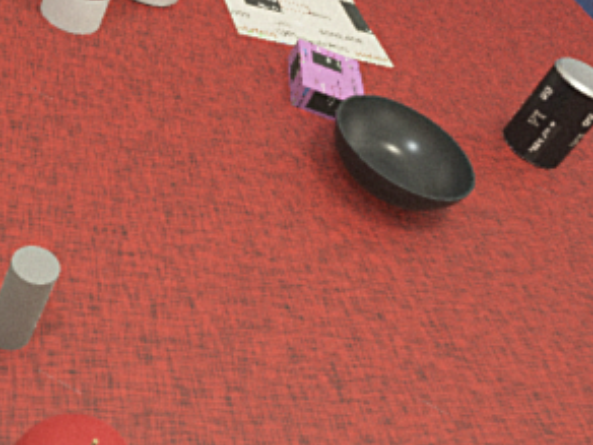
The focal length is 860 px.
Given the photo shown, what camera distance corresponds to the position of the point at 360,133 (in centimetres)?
87.5

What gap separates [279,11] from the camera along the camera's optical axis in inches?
40.13

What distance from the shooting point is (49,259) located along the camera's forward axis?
0.505m

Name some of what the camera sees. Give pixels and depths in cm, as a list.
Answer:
- can (559, 112): 97.6 cm
- cylinder (21, 297): 49.5 cm

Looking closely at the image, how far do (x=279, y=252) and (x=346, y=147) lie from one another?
0.444 ft

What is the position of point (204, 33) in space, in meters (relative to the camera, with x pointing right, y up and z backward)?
(-0.098, 0.202, -0.904)

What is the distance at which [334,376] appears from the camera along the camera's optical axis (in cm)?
64.3

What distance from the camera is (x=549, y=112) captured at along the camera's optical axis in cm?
98.2

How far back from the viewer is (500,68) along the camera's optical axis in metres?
1.188

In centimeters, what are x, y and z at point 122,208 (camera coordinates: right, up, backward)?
(-13.4, 1.1, -66.0)

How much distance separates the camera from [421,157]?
0.889m

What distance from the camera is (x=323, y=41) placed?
1.014m
